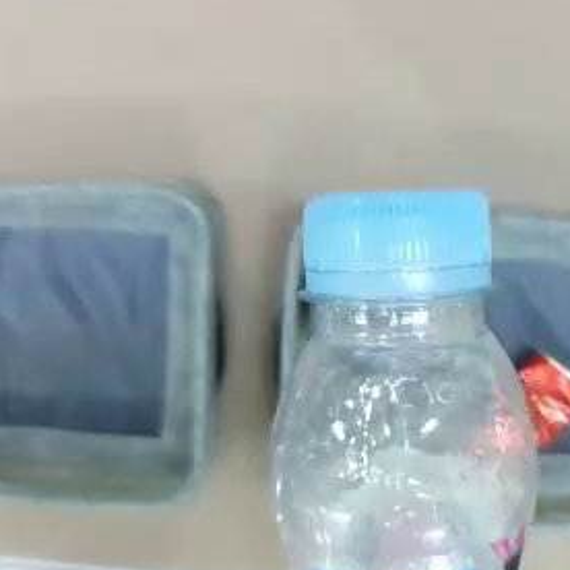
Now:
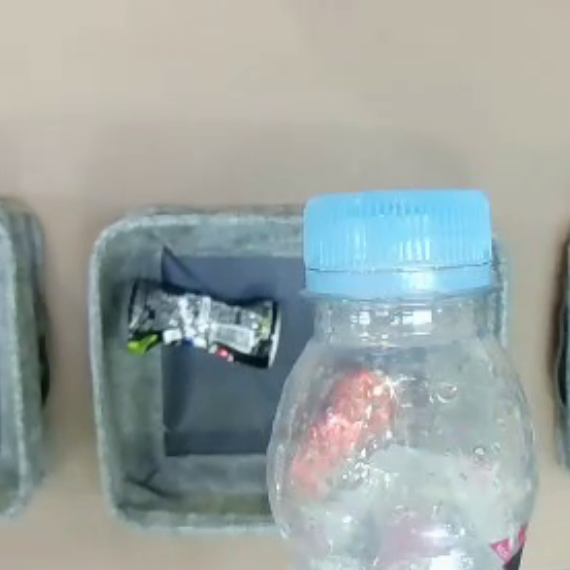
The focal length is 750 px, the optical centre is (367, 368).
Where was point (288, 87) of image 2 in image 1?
[481, 85]
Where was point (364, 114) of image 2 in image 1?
[555, 117]
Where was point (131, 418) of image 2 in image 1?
hidden
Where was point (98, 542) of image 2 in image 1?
[254, 535]
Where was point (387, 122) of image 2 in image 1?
out of view
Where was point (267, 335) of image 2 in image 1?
hidden
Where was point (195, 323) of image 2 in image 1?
hidden
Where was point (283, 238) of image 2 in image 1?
hidden
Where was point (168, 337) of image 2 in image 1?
hidden
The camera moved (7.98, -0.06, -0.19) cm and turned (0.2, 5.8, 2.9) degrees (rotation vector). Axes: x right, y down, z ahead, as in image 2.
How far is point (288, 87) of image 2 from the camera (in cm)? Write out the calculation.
In image 1: (481, 85)
Lens distortion: too large to triangulate
Depth by eye ≈ 53.5 cm
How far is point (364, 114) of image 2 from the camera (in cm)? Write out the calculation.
In image 1: (555, 117)
Lens distortion: too large to triangulate
Depth by eye ≈ 54.9 cm
